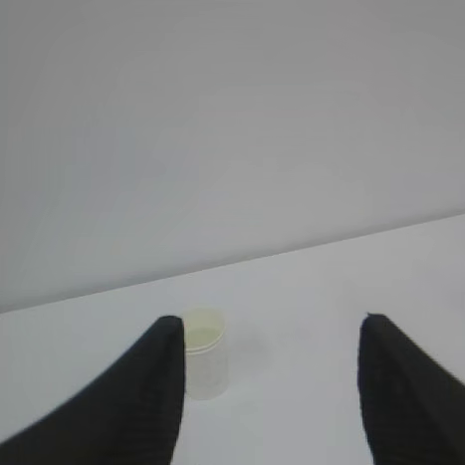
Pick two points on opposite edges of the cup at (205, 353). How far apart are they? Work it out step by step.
Real size ≈ 10.4 cm
Endpoints: (202, 308), (208, 399)
Apparent size = √((208 − 202)² + (399 − 308)²) = 91 px
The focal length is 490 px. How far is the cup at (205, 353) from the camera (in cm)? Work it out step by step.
Depth = focal length × real size ÷ apparent size = 490 × 10.4 ÷ 91 = 56.0 cm
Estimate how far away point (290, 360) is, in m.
0.617
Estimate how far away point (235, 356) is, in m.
0.633
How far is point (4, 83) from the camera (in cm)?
61.9
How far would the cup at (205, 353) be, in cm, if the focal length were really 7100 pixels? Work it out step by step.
Depth = focal length × real size ÷ apparent size = 7100 × 10.4 ÷ 91 = 811.4 cm
